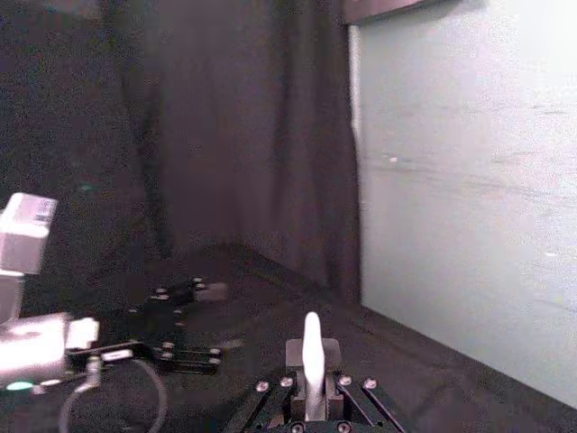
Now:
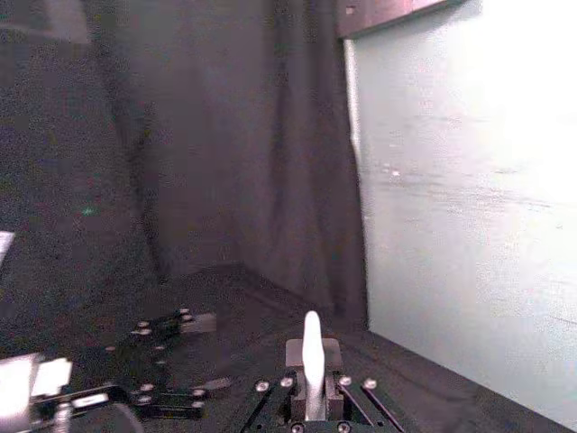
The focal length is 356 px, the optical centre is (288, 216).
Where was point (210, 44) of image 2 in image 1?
[218, 25]
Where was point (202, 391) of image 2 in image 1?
[217, 350]
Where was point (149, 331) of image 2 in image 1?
[167, 297]
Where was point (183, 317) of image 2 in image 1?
[197, 285]
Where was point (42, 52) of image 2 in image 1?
[54, 27]
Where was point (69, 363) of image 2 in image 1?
[97, 322]
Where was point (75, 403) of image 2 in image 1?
[104, 357]
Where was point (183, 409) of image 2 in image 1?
[201, 365]
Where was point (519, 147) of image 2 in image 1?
[513, 138]
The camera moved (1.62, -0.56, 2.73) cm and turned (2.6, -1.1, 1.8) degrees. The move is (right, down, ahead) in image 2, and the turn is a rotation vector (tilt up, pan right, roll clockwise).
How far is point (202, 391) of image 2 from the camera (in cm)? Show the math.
Match in image 1: (217, 350)
Lens distortion: small
With the camera's turn undone = (217, 350) rotated by (-2.6, 1.1, -1.8) degrees = (227, 370)
Shift in x = 227 − 202 = 25 px
Pixels from centre = 227 − 288 = -61 px
Depth = (focal length × move right − pixels from centre × move ahead) ÷ shift = (356 × 1.62 − (-61) × 2.73) ÷ 25 = (576.72 − (-166.53)) ÷ 25 = 743.25 ÷ 25 = 29.7 cm
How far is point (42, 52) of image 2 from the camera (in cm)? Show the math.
Match in image 1: (54, 27)
Lens distortion: small
With the camera's turn undone = (54, 27) rotated by (-2.6, 1.1, -1.8) degrees = (63, 56)
Shift in x = 63 − 42 = 21 px
Pixels from centre = 63 − 288 = -225 px
Depth = (focal length × move right − pixels from centre × move ahead) ÷ shift = (356 × 1.62 − (-225) × 2.73) ÷ 21 = (576.72 − (-614.25)) ÷ 21 = 1190.97 ÷ 21 = 56.7 cm
